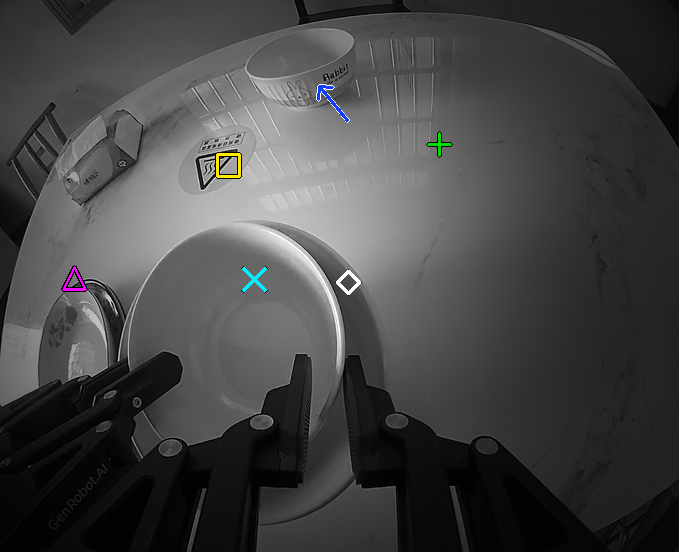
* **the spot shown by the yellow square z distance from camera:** 28.0 cm
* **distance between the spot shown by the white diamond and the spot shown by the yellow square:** 22.0 cm
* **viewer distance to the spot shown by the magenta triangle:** 28.5 cm
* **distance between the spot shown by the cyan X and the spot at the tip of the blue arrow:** 19.9 cm
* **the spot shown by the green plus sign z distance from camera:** 24.2 cm
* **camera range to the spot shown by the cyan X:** 16.0 cm
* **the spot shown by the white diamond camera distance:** 13.7 cm
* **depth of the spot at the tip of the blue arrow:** 23.9 cm
